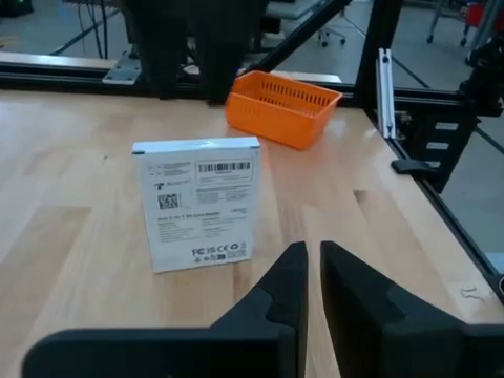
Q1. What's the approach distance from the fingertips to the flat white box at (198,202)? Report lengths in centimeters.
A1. 13.9 centimetres

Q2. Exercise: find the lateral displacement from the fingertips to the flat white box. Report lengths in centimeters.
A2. 7.1 centimetres to the left

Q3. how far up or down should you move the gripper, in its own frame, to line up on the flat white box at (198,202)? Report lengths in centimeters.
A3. 3.7 centimetres down

